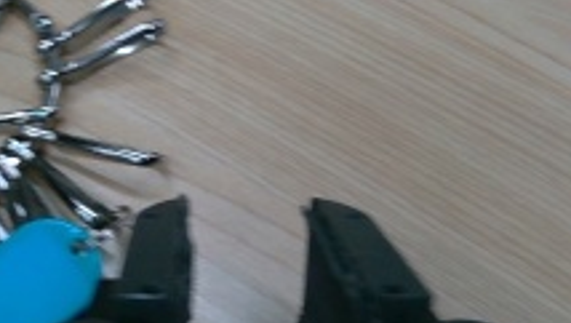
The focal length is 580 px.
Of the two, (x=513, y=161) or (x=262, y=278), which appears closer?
(x=262, y=278)

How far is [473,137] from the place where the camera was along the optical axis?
0.529ft

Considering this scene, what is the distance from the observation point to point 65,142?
143 millimetres

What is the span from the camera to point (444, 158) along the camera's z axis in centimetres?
15.7

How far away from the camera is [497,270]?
14.2cm

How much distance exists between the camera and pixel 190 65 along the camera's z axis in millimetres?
164

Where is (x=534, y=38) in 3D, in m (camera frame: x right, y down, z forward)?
(0.071, -0.035, 0.183)

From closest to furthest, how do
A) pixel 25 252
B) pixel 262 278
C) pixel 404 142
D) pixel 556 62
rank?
1. pixel 25 252
2. pixel 262 278
3. pixel 404 142
4. pixel 556 62

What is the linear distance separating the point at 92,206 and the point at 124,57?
0.05m

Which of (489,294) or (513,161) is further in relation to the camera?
(513,161)

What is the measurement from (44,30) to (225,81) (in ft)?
0.18

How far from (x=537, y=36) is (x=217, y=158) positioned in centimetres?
10.2

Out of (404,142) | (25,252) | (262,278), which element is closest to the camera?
(25,252)

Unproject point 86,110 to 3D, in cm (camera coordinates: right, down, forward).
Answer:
(-5.4, -1.4, 15.2)

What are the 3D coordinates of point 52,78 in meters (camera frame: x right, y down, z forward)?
(-0.064, -0.023, 0.153)

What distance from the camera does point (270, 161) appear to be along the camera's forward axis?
150 mm

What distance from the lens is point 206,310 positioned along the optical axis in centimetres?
12.7

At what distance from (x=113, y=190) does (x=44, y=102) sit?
0.03 m

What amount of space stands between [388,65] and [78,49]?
0.09 metres

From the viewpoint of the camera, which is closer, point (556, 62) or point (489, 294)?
point (489, 294)

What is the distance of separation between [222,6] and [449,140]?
76 mm

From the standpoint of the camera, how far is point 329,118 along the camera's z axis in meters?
0.16

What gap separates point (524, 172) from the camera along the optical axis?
157 mm
